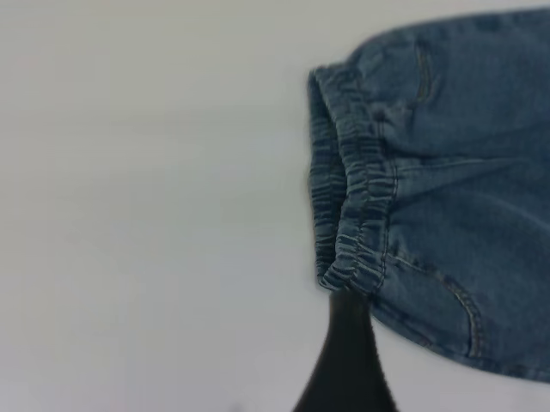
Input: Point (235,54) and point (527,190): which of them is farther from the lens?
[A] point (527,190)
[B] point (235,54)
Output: [B] point (235,54)
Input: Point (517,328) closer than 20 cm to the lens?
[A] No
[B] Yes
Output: [A] No
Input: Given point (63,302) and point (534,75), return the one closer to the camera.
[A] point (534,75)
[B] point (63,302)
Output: [B] point (63,302)
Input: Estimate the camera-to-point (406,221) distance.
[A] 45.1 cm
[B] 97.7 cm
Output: [A] 45.1 cm
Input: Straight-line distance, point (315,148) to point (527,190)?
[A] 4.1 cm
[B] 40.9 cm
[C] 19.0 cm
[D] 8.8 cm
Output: [C] 19.0 cm
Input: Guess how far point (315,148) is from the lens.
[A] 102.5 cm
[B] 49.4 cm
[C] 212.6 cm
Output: [B] 49.4 cm
